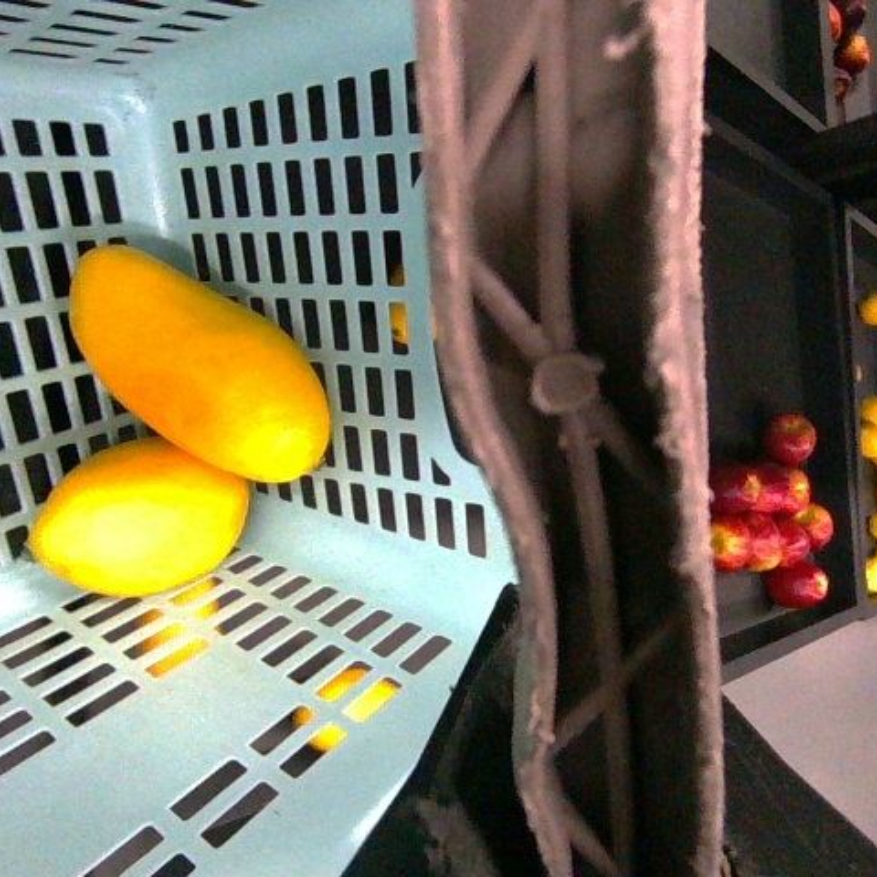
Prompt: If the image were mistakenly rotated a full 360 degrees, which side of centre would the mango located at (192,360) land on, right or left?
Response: left

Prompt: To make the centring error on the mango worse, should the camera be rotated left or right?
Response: right

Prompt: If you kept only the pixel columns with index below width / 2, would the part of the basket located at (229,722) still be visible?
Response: yes

